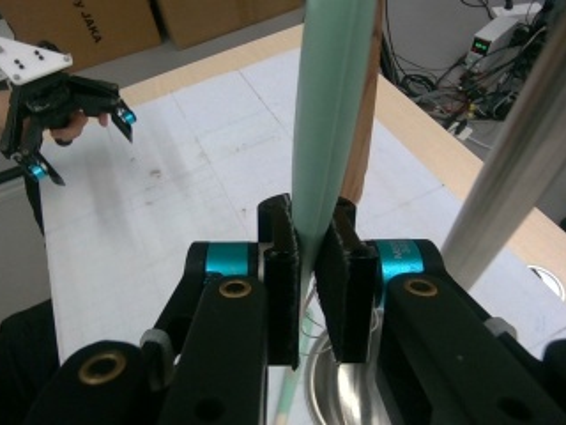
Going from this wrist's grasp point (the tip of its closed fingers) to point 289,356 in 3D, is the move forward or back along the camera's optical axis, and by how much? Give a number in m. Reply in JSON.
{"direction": "back", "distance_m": 0.028}

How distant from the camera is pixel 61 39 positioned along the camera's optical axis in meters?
1.742

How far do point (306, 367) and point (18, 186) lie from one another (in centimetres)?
152.5

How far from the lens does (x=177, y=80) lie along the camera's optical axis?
2.340 ft

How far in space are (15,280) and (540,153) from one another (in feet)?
4.849

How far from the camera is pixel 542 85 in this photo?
92 millimetres

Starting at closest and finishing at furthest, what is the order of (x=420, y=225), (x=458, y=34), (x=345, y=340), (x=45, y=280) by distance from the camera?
(x=345, y=340) → (x=420, y=225) → (x=45, y=280) → (x=458, y=34)

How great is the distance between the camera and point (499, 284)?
42.4 cm

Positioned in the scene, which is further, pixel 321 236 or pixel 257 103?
pixel 257 103

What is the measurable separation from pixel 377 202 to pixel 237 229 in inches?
7.17

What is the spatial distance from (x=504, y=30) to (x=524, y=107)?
1.825 metres

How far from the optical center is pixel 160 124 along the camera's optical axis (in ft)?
2.047

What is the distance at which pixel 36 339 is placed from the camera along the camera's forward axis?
539 millimetres

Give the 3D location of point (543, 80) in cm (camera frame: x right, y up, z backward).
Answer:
(6.0, 3.1, -9.1)

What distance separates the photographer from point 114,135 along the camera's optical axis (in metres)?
0.618

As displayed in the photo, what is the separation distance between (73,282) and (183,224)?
0.152 meters

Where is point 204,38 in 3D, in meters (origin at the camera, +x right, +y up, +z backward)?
(-0.404, 0.891, -1.938)

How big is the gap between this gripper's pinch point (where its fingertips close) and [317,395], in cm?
30.7

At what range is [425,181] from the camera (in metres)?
0.515

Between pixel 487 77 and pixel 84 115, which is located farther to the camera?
pixel 487 77

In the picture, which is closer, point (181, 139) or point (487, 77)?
point (181, 139)

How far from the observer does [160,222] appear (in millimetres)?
506

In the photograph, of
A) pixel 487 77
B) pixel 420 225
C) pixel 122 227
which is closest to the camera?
pixel 420 225

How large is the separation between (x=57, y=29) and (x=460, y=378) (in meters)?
2.147

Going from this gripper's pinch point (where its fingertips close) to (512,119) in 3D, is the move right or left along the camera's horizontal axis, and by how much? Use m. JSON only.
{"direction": "right", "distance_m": 0.058}

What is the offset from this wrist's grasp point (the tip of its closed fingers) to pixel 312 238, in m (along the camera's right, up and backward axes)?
(0.004, 0.000, 0.019)

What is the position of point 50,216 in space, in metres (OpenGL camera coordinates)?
(-0.329, -0.006, -0.526)
